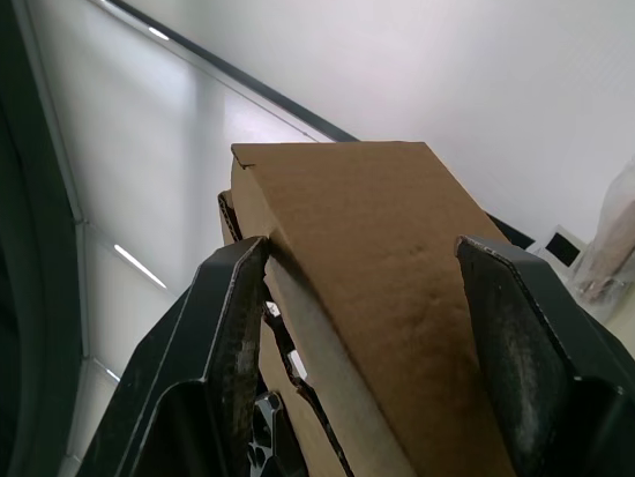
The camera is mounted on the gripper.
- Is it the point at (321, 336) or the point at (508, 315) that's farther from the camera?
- The point at (321, 336)
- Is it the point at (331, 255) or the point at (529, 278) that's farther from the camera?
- The point at (331, 255)
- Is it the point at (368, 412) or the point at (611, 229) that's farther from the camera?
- The point at (611, 229)
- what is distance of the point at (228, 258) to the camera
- Around 83 mm
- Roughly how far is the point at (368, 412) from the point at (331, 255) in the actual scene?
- Around 33 mm
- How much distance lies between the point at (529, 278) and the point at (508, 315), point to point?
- Around 8 mm
